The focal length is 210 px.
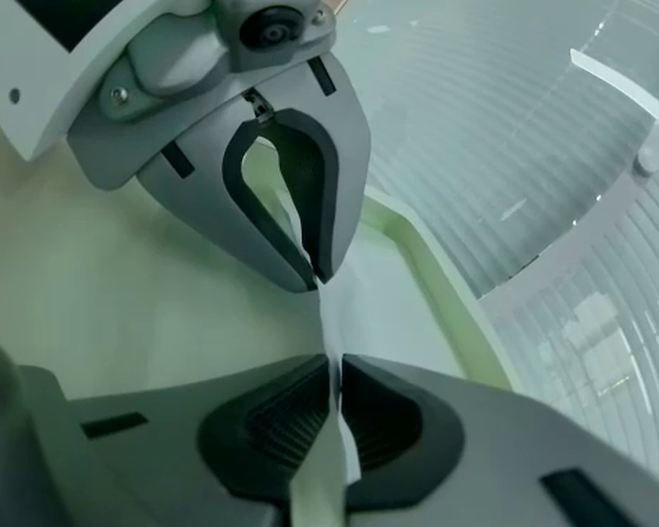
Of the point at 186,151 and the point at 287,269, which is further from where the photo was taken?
the point at 287,269

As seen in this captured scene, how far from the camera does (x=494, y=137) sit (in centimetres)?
23.5

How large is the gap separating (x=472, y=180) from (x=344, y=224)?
0.290 meters

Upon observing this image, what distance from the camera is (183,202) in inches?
3.06

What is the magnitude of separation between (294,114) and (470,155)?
0.329m

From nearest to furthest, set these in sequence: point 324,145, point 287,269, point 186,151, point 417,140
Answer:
1. point 186,151
2. point 324,145
3. point 287,269
4. point 417,140

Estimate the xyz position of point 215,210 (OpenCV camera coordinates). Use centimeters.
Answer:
(-5.2, -2.3, 8.6)

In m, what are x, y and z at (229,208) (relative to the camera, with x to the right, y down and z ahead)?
(-0.046, -0.025, 0.088)

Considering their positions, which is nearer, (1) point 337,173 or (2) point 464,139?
(1) point 337,173

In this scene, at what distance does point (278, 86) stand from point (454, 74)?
408mm

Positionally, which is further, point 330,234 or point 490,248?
point 490,248

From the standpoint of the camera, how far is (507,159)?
22.7 cm

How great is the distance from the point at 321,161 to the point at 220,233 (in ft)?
0.203

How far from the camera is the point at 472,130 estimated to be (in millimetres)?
262

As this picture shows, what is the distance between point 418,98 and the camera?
33.3 centimetres

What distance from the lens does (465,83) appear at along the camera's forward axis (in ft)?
0.813

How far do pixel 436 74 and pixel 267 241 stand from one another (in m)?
0.463

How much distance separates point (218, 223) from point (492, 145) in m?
0.373

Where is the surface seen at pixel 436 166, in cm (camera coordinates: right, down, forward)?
(19.3, -17.3, 32.8)

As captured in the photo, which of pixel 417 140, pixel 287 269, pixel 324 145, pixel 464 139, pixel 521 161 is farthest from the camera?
pixel 417 140

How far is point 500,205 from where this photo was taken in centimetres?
24.7

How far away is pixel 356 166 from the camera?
0.103 m

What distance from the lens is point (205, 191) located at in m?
0.080
